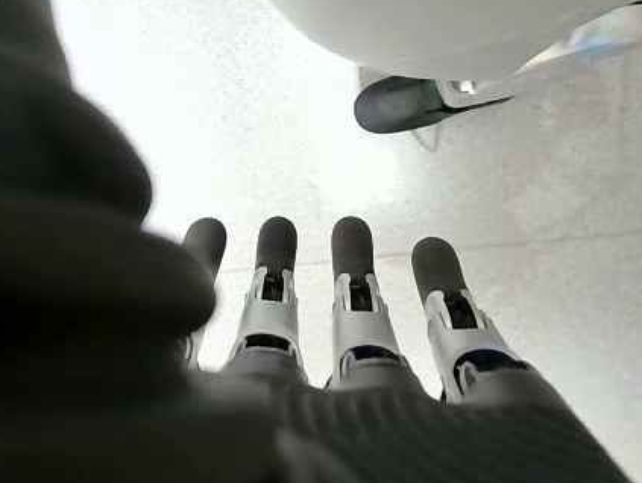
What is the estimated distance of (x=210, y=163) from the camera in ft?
1.875

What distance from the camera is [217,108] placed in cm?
55.4

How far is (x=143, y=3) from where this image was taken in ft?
1.749

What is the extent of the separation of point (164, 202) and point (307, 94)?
0.239m

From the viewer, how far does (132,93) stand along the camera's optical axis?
1.846 feet

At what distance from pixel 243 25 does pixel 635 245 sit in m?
0.506

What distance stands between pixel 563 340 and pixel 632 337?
70 mm

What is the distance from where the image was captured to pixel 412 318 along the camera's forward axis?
56.6 centimetres

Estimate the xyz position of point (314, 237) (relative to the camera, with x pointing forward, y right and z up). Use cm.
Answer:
(57.2, -0.8, 0.5)

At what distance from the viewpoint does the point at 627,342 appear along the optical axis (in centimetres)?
54.2

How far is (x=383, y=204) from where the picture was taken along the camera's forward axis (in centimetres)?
54.8

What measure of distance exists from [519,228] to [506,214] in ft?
0.071

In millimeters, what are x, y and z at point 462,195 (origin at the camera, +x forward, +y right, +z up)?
(533, 159, 54)

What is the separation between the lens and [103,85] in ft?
1.851

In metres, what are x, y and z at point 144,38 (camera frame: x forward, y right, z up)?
(0.544, -0.224, 0.259)

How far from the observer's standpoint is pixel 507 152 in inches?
20.37

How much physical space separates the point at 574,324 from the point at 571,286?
4.4 centimetres

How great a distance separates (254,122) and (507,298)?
366 millimetres
